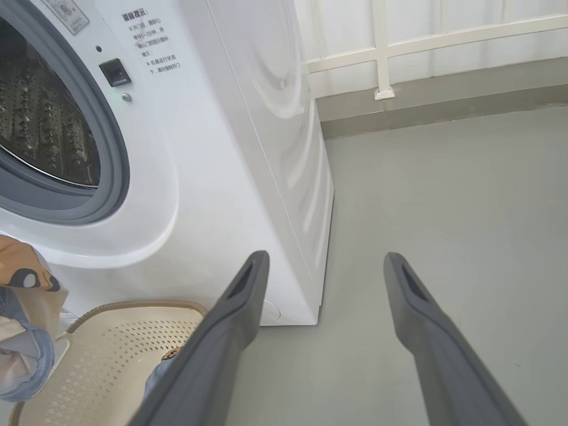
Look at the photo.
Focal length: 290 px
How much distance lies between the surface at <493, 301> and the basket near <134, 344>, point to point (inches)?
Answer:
Approximately 25.5 in
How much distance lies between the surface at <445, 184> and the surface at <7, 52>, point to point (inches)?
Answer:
Approximately 36.1 in
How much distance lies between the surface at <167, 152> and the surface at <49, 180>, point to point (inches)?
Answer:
Approximately 11.5 in
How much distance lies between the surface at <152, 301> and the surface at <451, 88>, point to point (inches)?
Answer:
Approximately 42.7 in
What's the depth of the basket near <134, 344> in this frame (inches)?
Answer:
Approximately 22.6 in
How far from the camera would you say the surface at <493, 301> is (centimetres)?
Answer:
Approximately 45.2 cm
